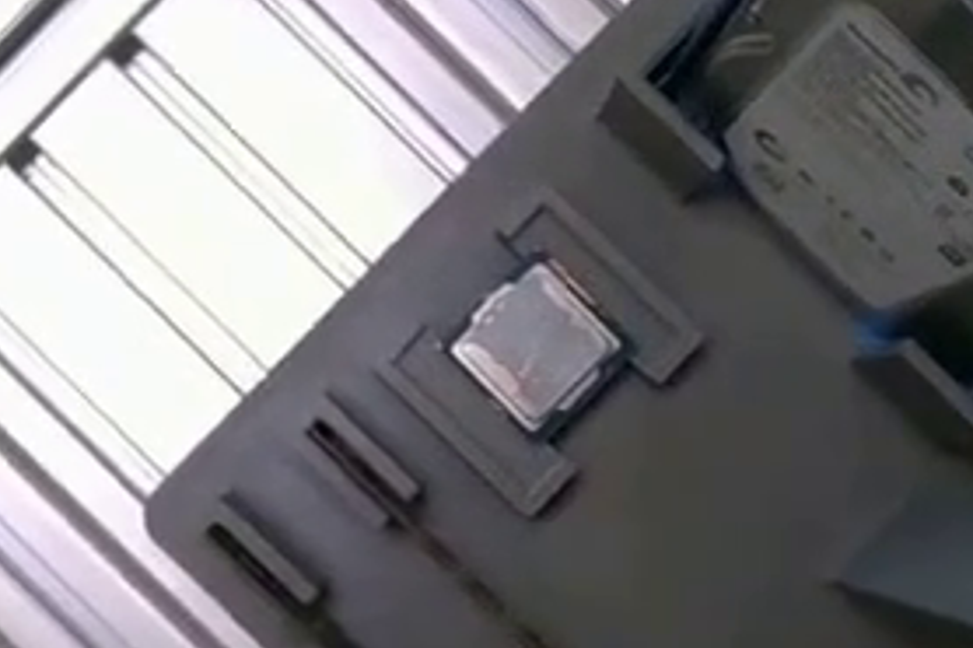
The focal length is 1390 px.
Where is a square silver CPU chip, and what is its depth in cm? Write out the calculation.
Pixel: (533, 341)
Edge pixels: (489, 298), (585, 395)
Apparent span = sqrt((585 - 489)^2 + (395 - 298)^2) = 136 px
Real span ≈ 3.4 cm
Distance = focal length * real span / apparent span = 1390 * 3.4 / 136 = 34.8 cm
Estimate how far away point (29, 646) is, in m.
0.372
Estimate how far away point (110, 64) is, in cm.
37.0
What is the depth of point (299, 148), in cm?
36.9
